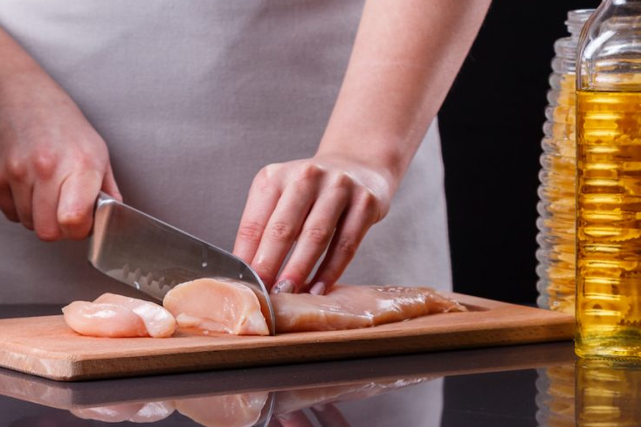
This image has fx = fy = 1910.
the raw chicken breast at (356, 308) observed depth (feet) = 4
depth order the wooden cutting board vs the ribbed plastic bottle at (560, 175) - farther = ribbed plastic bottle
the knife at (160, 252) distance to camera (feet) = 4
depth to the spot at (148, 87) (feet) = 5
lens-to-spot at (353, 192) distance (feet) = 5
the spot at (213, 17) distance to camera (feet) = 5
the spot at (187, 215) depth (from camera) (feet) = 5
